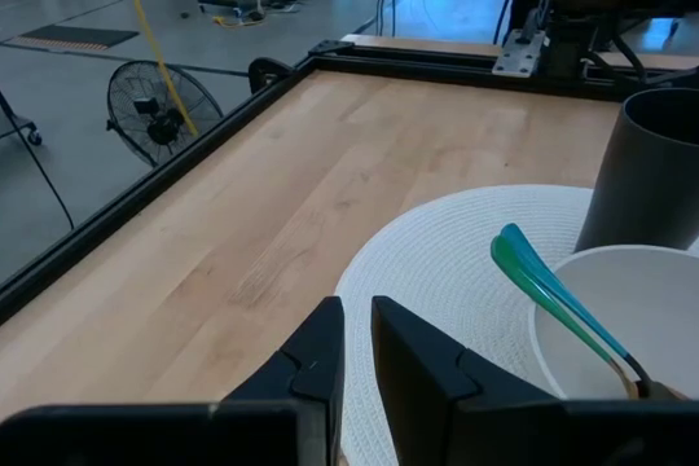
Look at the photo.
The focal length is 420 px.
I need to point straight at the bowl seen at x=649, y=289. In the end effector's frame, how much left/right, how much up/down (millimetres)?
Right 191 mm; down 59 mm.

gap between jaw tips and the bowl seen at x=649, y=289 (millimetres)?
238 mm.

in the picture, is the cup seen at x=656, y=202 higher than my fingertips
Yes.

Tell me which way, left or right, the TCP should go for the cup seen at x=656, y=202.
Right.

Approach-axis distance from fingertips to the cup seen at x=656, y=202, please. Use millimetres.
146 mm.

